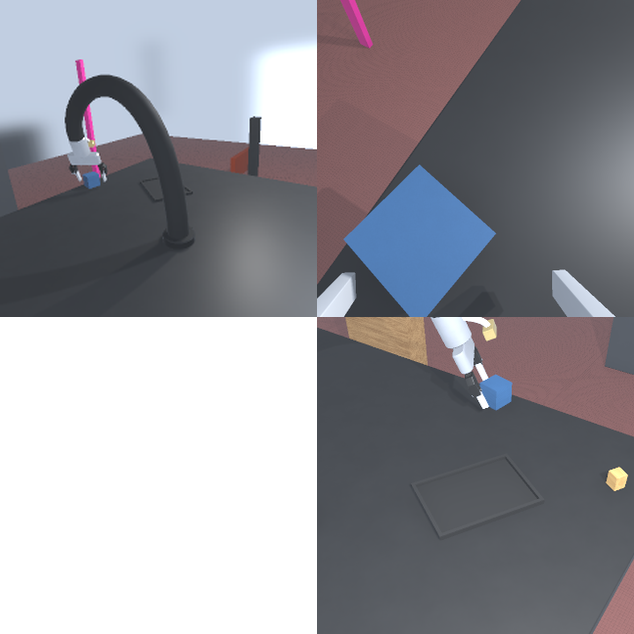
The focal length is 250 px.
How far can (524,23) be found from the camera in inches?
10.15

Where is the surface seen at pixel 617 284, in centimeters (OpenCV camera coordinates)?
(9.0, 8.1, 17.5)

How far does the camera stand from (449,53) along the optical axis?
4.602ft

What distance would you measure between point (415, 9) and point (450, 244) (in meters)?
1.736

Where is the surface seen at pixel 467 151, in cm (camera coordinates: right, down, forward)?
(-0.8, -0.5, 20.3)

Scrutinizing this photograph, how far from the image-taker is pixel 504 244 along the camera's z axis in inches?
7.03

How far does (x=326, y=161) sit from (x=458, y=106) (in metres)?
1.146

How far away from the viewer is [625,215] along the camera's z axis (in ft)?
0.630

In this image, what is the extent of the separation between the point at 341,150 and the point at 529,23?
1.139m

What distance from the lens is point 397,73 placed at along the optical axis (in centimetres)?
133.4

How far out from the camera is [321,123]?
1.196 m

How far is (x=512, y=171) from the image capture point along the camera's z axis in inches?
7.84

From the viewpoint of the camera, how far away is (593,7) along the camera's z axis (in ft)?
0.884

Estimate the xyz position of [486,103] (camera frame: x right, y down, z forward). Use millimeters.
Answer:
(8, -48, 221)

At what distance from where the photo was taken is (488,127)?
0.696ft
